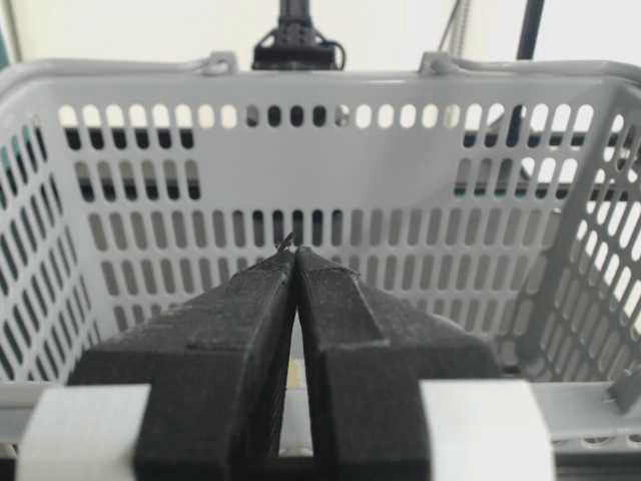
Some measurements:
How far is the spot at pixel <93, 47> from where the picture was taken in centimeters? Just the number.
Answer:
103.8
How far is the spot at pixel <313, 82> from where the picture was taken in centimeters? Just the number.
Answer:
37.8
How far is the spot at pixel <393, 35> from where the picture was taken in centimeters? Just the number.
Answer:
100.6
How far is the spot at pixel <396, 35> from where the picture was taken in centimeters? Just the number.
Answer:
100.6
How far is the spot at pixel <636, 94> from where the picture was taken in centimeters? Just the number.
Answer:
37.9
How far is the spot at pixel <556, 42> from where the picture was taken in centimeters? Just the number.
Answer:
105.5
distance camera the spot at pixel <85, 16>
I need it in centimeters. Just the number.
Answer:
101.1
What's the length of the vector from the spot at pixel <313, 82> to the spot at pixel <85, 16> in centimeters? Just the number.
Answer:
77.2
